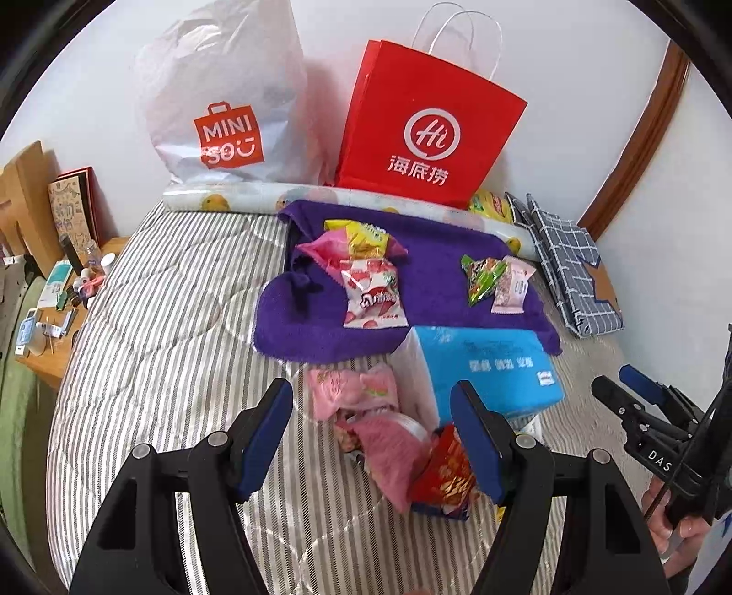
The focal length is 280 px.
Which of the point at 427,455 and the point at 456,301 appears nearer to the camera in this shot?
the point at 427,455

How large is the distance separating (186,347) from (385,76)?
1.283 feet

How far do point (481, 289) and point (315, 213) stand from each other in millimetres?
238

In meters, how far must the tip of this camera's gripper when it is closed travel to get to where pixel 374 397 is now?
0.086

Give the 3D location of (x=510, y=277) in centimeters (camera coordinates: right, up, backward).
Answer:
(18.3, 4.6, -34.0)

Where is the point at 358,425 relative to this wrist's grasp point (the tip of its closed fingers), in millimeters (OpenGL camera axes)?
(-9, -44, -51)

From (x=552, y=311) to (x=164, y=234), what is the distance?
0.619m

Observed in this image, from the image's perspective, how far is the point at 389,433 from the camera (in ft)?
0.561

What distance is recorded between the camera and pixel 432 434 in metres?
0.183

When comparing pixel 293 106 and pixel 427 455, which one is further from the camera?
pixel 293 106

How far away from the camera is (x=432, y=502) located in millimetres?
147

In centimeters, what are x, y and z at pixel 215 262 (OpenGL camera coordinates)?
(-18.3, 5.7, -28.9)

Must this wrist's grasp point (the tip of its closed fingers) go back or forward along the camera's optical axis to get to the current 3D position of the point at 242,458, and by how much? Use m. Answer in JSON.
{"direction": "back", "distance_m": 0.064}

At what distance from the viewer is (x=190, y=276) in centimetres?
26.7

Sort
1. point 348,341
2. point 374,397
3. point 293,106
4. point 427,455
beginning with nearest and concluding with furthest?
point 427,455 → point 374,397 → point 348,341 → point 293,106

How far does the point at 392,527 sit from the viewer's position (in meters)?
0.170

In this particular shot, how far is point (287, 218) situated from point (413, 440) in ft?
0.965

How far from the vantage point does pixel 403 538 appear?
6.48 inches

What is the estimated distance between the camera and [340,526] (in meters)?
0.162

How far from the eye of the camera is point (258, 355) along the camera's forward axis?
0.776 ft

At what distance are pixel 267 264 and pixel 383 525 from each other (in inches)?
11.36

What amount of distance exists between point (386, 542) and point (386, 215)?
0.382m

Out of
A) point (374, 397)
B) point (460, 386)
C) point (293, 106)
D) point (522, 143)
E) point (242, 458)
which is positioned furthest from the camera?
point (522, 143)

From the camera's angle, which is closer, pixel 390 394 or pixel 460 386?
pixel 460 386

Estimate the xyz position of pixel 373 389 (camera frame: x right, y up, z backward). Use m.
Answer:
(0.001, -0.061, -0.212)

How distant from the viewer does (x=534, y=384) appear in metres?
0.222

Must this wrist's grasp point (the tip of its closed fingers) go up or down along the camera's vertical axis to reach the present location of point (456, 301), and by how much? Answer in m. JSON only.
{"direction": "up", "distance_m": 0.047}
